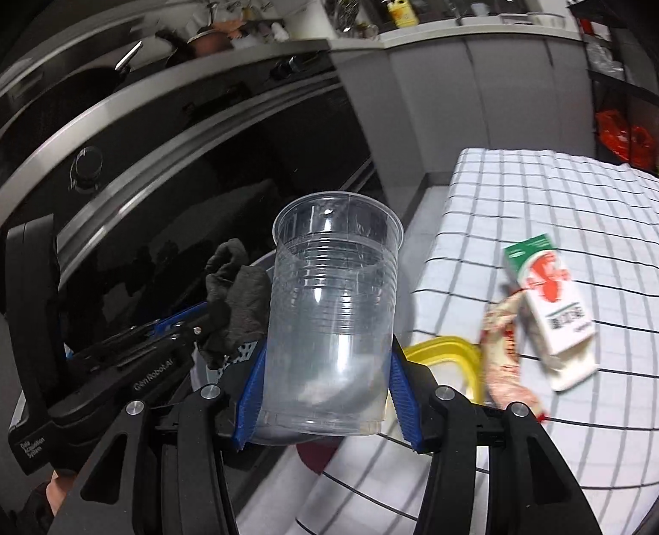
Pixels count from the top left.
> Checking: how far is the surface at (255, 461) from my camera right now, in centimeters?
About 48.6 cm from the camera.
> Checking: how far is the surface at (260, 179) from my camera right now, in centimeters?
About 45.3 cm from the camera.
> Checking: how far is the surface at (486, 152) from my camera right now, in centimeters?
About 42.4 cm from the camera.
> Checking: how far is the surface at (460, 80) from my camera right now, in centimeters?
About 78.2 cm from the camera.
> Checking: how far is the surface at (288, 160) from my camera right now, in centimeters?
About 50.2 cm from the camera.
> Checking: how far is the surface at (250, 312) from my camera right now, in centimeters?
About 19.1 cm from the camera.
